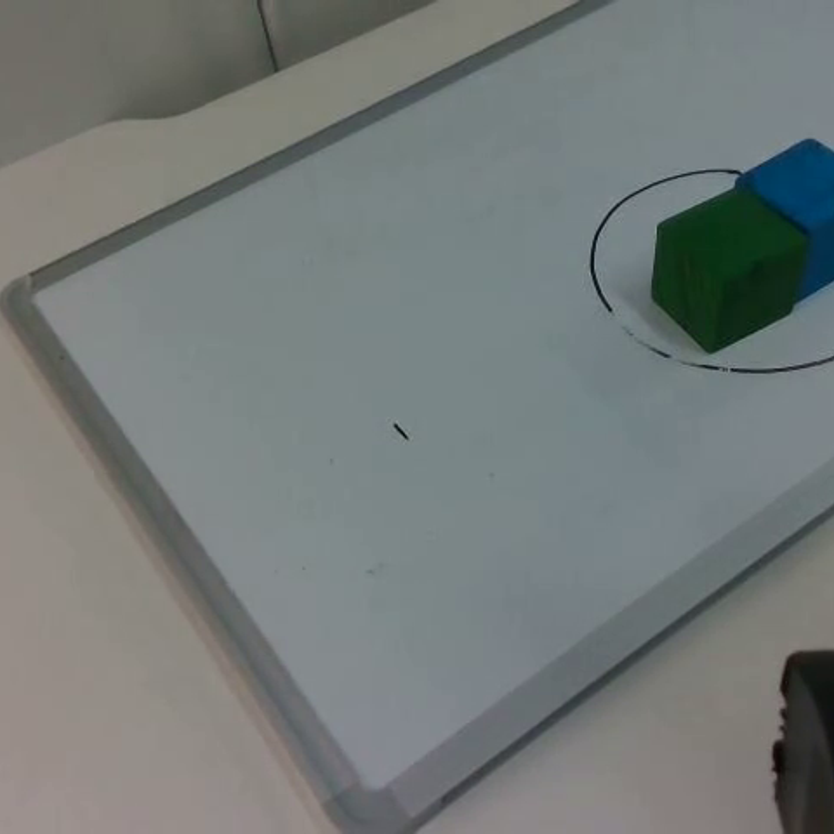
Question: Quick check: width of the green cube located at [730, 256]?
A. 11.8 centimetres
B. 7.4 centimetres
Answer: B. 7.4 centimetres

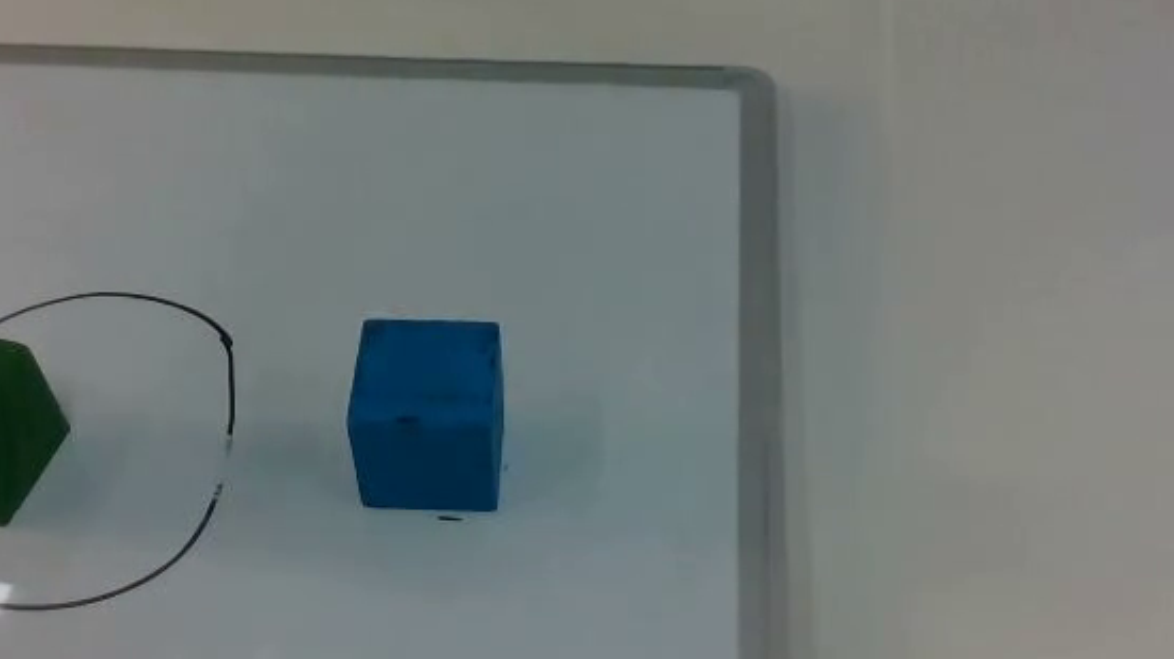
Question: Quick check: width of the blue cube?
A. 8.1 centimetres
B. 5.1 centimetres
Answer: B. 5.1 centimetres

